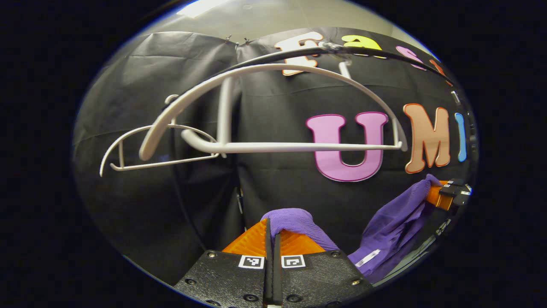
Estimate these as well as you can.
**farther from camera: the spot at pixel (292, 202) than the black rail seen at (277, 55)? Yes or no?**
Yes.

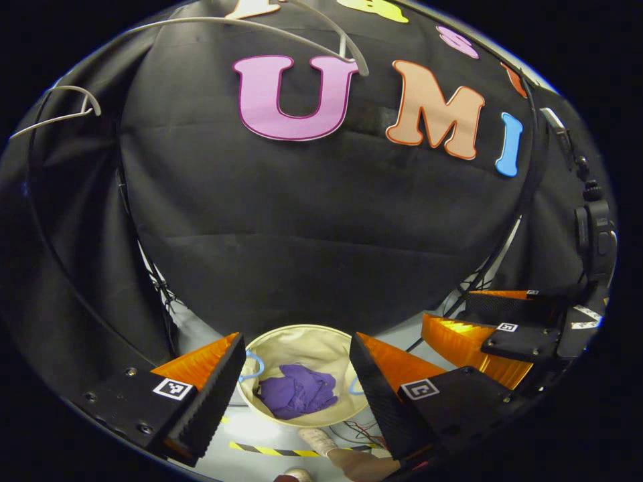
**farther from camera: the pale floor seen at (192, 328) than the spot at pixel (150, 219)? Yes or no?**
Yes.

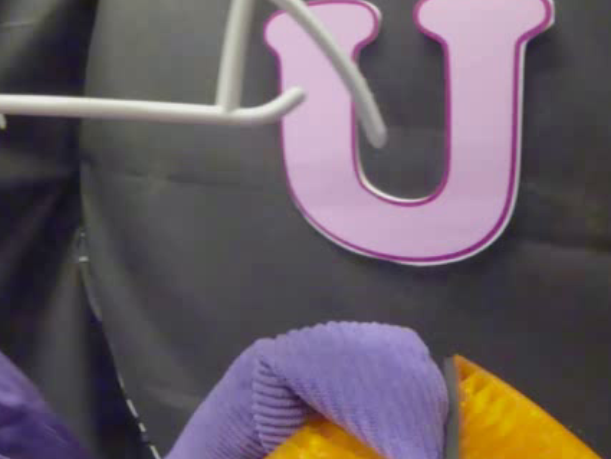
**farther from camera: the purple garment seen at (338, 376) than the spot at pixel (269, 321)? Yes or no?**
No.

